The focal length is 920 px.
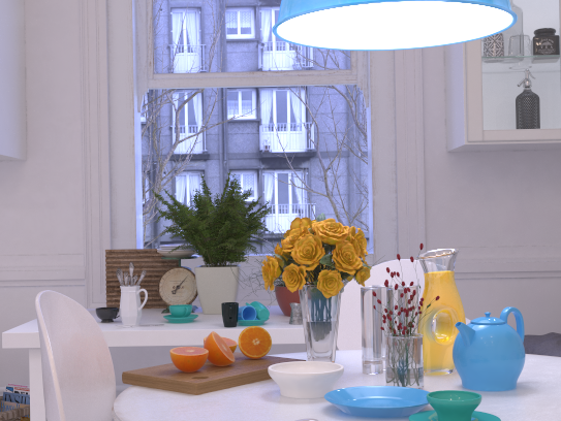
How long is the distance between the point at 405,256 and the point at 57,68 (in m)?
1.69

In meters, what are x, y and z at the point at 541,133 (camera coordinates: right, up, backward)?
(1.00, 0.29, -3.52)

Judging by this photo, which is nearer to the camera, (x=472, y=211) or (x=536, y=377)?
(x=536, y=377)

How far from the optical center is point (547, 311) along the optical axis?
3908 mm

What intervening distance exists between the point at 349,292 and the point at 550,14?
4.96ft

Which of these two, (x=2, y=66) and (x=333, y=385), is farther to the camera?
(x=2, y=66)

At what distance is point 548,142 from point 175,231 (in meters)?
1.46

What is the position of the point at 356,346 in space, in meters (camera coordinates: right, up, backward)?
(0.22, -0.40, -2.70)

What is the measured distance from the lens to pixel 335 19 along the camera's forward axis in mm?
2395

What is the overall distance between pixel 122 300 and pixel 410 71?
1647 millimetres

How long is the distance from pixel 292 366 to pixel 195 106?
5.59 m

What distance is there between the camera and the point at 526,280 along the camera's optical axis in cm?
391

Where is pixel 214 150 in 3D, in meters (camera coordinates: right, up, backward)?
(-0.53, 0.48, -7.26)

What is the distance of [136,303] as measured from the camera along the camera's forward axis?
304 centimetres

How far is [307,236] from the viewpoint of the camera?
6.48 ft

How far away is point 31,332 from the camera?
2.90m

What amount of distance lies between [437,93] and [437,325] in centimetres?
207

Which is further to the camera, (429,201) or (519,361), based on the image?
(429,201)

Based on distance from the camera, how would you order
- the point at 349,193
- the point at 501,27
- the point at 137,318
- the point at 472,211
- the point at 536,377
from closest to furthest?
the point at 536,377 < the point at 501,27 < the point at 137,318 < the point at 472,211 < the point at 349,193

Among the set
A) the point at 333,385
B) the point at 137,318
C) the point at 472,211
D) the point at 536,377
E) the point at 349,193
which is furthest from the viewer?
the point at 349,193

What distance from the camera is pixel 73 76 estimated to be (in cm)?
392

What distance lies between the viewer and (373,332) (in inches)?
77.6

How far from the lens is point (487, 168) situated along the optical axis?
12.8 ft
